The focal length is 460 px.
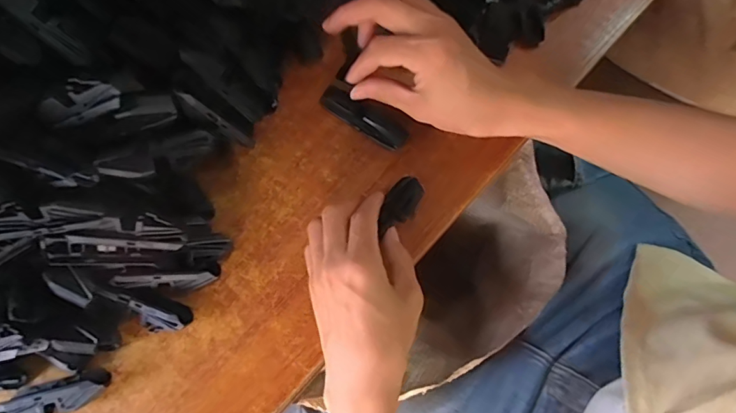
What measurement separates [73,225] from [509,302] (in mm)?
387

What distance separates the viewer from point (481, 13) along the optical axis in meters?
0.384

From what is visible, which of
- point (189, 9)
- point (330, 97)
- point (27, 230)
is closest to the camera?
point (27, 230)

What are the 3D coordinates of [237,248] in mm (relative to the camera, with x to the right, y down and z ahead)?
(-100, 32, 352)

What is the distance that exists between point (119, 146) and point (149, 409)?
0.185 metres

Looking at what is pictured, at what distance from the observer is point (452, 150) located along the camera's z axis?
366 mm

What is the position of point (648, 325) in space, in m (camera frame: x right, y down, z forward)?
(0.223, 0.095, 0.371)

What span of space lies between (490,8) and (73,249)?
361mm

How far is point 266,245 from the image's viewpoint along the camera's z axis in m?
0.353

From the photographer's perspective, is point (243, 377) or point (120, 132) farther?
point (243, 377)

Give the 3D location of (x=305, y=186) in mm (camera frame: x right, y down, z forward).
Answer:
(-49, -16, 364)

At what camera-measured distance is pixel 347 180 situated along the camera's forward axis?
1.199 ft

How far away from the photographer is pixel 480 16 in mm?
383

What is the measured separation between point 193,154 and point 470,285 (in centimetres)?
34.4

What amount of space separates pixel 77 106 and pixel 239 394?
0.215 meters

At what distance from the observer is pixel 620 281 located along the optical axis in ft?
1.443

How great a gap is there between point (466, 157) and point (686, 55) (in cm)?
68.5

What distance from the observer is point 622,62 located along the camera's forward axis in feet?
3.074

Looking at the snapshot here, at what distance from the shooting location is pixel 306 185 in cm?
36.5

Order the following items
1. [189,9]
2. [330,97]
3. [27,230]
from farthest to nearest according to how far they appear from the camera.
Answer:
[330,97]
[189,9]
[27,230]

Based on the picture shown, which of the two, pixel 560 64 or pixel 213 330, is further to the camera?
pixel 560 64

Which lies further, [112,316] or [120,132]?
[112,316]

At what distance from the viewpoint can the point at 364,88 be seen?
32.9 centimetres
